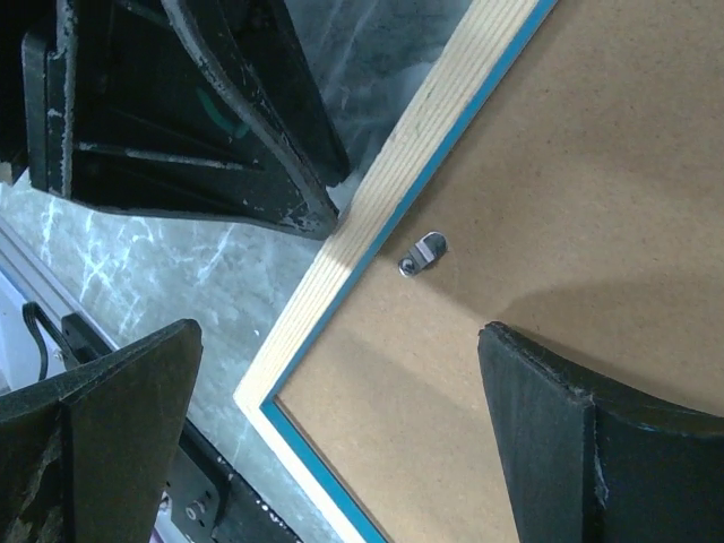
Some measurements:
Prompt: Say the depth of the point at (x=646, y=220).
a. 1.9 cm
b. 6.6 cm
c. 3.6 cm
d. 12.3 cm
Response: d. 12.3 cm

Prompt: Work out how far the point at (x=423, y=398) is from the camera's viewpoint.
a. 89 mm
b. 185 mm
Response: b. 185 mm

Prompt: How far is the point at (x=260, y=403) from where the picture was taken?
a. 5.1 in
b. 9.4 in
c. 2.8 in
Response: b. 9.4 in

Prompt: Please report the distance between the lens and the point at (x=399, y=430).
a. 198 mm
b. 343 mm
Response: a. 198 mm

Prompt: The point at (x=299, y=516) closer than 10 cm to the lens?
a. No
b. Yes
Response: a. No

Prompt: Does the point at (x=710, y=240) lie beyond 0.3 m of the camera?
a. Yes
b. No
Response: b. No

